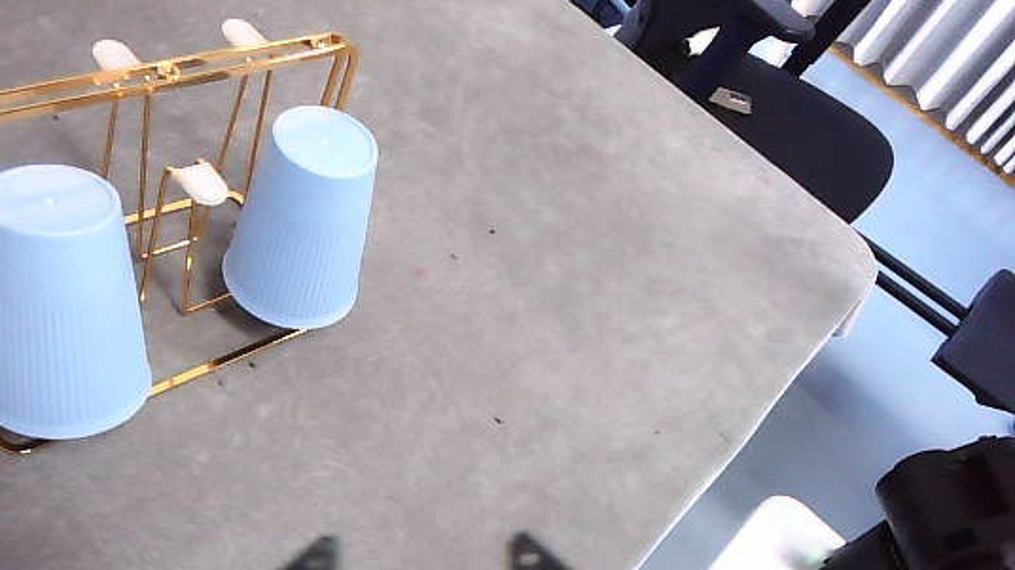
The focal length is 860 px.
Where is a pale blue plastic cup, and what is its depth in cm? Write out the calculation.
Pixel: (61, 358)
Edge pixels: (62, 165), (62, 438)
Size in the image = 438 - 165 = 273 px
True size ≈ 12.7 cm
Depth = focal length × true size / size in the image = 860 × 12.7 / 273 = 40.0 cm
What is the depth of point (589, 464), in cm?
58.0
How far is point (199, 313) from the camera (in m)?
0.548
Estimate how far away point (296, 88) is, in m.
0.713
